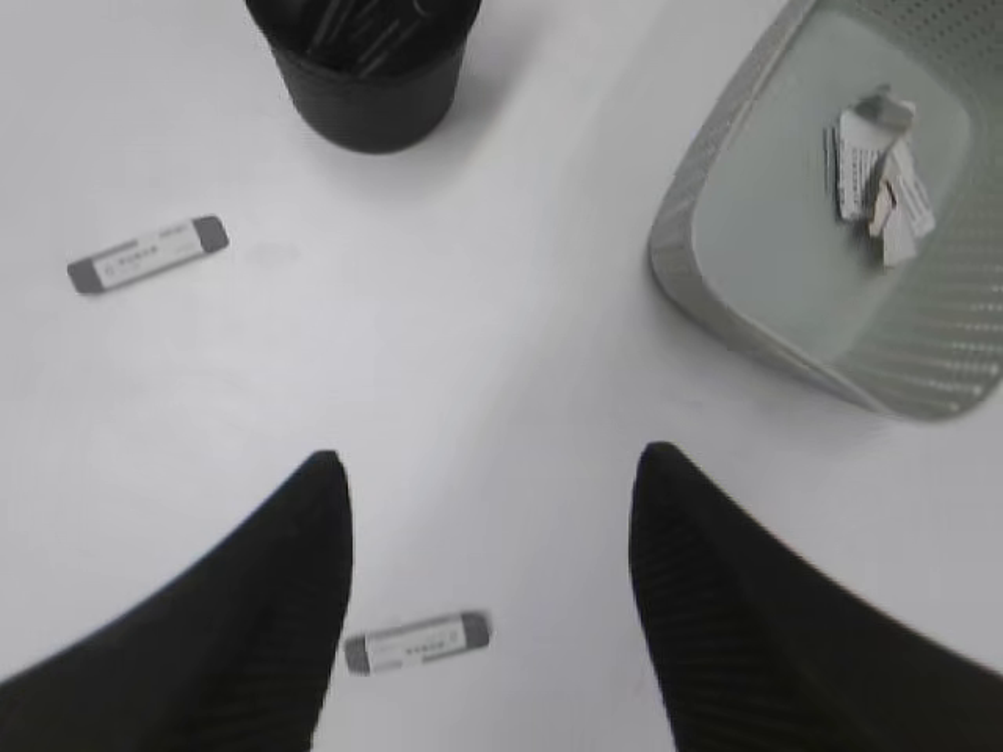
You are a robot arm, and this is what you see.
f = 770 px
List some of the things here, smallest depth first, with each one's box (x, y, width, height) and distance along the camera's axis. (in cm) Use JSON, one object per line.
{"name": "black cup", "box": [246, 0, 235, 154], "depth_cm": 30.7}
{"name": "gray and white eraser", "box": [67, 216, 162, 79], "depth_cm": 33.5}
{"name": "gray and white eraser", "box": [345, 613, 147, 62], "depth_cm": 35.5}
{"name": "gray plastic bin", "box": [650, 0, 353, 420], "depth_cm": 38.5}

